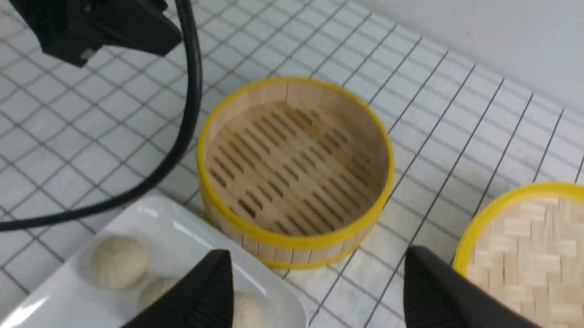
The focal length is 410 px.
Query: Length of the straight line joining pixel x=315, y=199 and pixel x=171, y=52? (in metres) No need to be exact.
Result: 0.33 metres
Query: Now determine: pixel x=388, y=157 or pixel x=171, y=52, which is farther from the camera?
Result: pixel x=171, y=52
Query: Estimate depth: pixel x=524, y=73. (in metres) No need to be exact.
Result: 0.61 metres
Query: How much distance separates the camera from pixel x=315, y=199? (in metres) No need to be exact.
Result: 0.47 metres
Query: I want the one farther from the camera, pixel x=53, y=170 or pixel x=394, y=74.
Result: pixel x=394, y=74
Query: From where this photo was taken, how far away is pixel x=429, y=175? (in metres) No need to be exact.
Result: 0.53 metres
